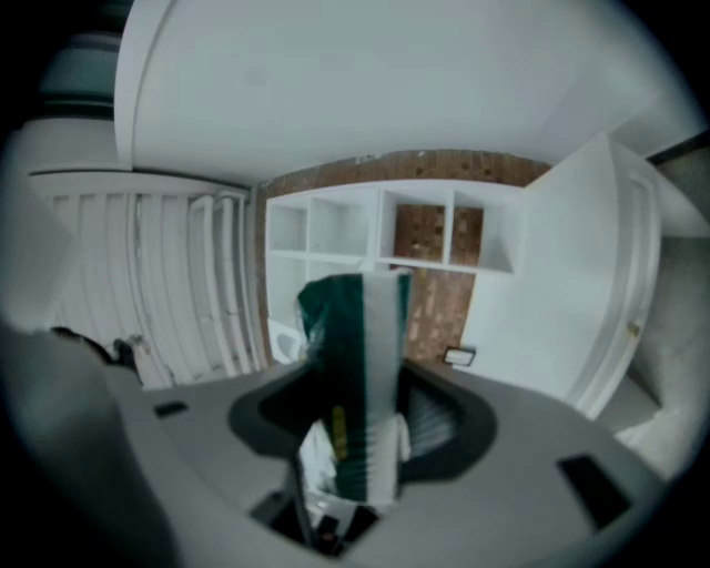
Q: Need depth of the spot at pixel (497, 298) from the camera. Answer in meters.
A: 0.640
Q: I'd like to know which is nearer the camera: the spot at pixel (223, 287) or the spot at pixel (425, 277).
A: spot at pixel (425, 277)
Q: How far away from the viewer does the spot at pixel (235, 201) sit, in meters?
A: 1.188
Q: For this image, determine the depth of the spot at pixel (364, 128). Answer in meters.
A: 0.619
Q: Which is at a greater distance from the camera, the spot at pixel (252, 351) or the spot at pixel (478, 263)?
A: spot at pixel (252, 351)
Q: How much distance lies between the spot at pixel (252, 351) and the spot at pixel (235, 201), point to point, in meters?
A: 1.499
